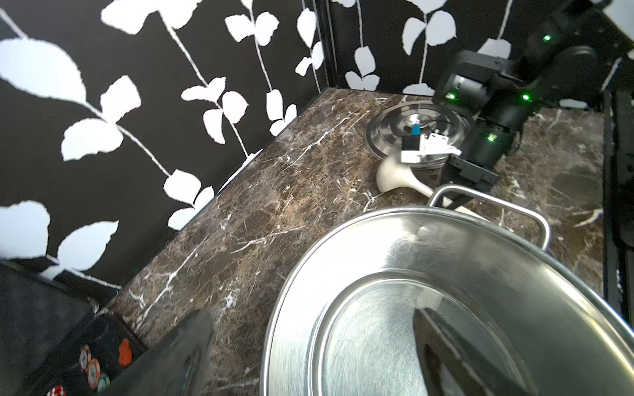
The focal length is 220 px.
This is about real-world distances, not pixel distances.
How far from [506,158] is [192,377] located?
1.953 feet

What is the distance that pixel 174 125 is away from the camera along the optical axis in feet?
1.672

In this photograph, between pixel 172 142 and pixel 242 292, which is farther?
pixel 172 142

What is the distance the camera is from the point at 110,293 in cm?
48.5

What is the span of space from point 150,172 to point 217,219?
0.566ft

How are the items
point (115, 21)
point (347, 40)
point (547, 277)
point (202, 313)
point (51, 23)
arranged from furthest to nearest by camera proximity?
point (347, 40) > point (115, 21) > point (51, 23) > point (547, 277) > point (202, 313)

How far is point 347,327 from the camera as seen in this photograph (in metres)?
0.326

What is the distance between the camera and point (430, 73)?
2.260ft

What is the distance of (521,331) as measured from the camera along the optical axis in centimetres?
23.5

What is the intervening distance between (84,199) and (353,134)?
0.612 m

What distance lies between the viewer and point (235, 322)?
1.247 feet

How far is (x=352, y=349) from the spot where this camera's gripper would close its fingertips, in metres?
0.271

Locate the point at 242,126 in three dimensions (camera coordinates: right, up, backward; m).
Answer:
(-0.201, 0.178, -0.651)

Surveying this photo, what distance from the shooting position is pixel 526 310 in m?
0.218

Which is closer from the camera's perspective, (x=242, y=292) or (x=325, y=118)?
(x=242, y=292)

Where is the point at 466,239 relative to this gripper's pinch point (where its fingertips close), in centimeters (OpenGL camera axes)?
(16.3, 0.3, -13.8)

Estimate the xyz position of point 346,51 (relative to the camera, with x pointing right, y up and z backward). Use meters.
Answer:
(0.126, 0.477, -0.809)

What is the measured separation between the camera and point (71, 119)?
0.380 metres

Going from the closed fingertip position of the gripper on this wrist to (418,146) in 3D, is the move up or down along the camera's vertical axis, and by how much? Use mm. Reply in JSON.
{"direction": "up", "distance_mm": 123}

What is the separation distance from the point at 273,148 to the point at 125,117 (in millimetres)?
353

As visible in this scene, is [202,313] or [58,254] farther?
[58,254]

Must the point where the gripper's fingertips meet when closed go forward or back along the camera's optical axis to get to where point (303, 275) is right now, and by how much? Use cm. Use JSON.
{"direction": "forward", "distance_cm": 14.6}

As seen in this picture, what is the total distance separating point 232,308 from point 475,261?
376 mm

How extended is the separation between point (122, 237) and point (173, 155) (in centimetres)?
19.9

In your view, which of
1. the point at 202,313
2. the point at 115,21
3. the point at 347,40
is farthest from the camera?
the point at 347,40

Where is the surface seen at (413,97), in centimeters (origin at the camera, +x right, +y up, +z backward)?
(30.8, 26.7, -67.3)

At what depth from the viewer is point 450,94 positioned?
0.318 meters
